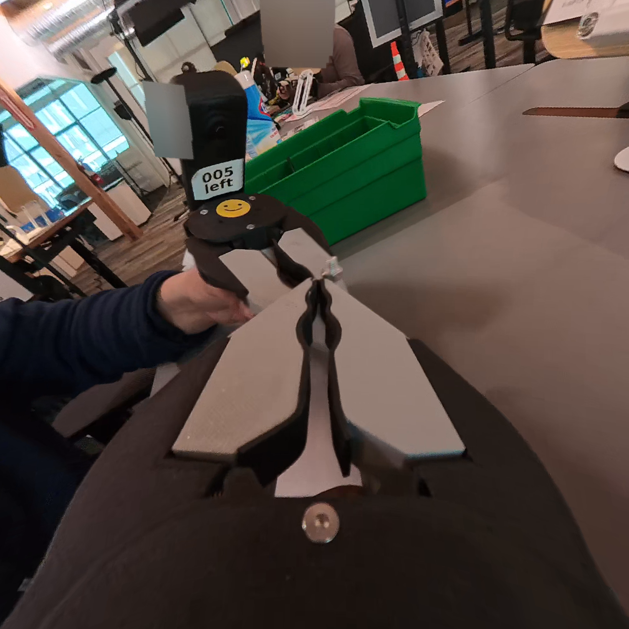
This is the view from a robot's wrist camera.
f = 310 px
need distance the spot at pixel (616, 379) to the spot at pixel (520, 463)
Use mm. about 151 millimeters
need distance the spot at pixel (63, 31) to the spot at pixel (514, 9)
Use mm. about 6089 millimeters
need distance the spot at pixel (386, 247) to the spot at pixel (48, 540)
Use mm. about 424 millimeters
